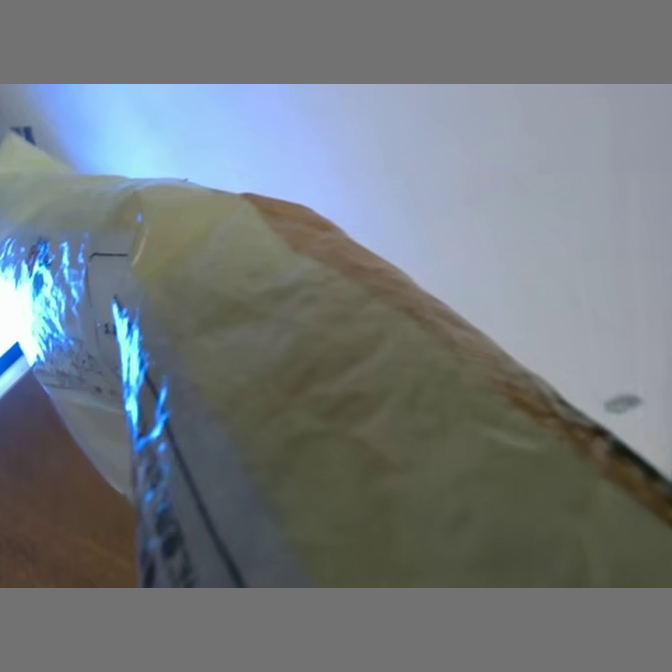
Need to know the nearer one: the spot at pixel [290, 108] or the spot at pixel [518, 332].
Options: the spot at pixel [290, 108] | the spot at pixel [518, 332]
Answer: the spot at pixel [290, 108]
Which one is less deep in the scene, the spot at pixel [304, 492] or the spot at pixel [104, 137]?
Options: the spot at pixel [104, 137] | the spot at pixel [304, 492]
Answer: the spot at pixel [304, 492]
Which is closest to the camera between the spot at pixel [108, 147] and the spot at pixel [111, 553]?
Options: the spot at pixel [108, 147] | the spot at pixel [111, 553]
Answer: the spot at pixel [108, 147]
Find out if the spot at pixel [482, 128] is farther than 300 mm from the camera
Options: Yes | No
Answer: No
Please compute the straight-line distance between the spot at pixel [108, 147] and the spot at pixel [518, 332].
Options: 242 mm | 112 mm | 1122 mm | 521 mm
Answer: 242 mm
